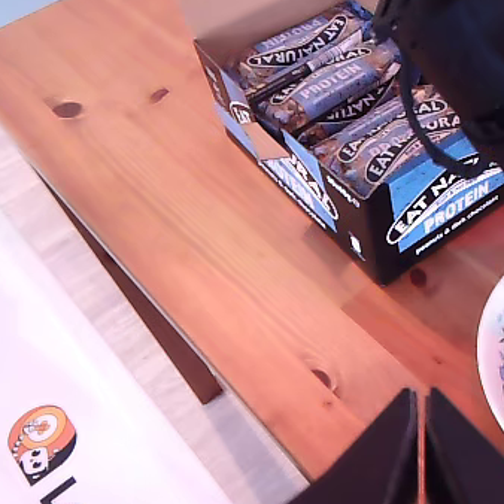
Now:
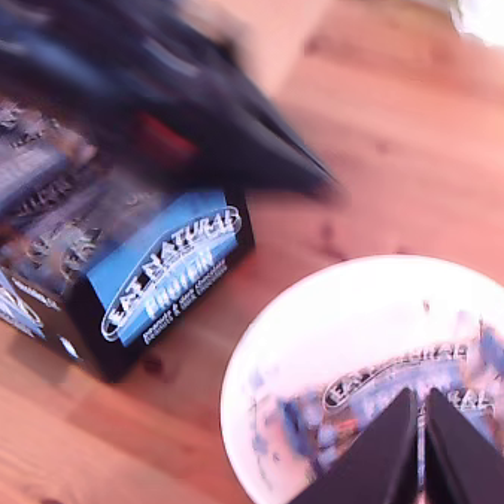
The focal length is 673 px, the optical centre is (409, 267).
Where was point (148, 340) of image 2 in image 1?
[419, 254]
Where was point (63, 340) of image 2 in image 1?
[352, 238]
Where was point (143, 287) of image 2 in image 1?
[428, 205]
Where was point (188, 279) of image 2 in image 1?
[463, 206]
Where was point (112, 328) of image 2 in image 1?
[395, 236]
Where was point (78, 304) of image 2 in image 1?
[376, 209]
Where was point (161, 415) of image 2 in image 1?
[419, 323]
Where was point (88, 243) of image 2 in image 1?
[391, 157]
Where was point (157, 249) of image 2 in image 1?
[447, 174]
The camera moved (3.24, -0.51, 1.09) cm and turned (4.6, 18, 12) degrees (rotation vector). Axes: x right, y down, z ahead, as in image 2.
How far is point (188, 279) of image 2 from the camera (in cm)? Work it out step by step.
Same point in image 1: (463, 206)
Lens distortion: small
With the camera's turn undone = (463, 206) rotated by (-4.6, -18, -12) degrees = (242, 272)
Disparity in x = 242 - 188 = 54 px
Pixels from centre = 242 - 409 = -167 px
Depth = (focal length * move right - pixels from centre * move ahead) / disparity = (673 * 3.24 - (-167) * 1.09) / 54 = (2180.52 - (-182.03)) / 54 = 2362.55 / 54 = 43.8 cm
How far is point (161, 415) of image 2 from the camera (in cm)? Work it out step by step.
Same point in image 1: (419, 323)
Lens distortion: small
With the camera's turn undone = (419, 323) rotated by (-4.6, -18, -12) degrees = (220, 401)
Disparity in x = 220 - 161 = 59 px
Pixels from centre = 220 - 409 = -189 px
Depth = (focal length * move right - pixels from centre * move ahead) / disparity = (673 * 3.24 - (-189) * 1.09) / 59 = (2180.52 - (-206.01)) / 59 = 2386.53 / 59 = 40.4 cm
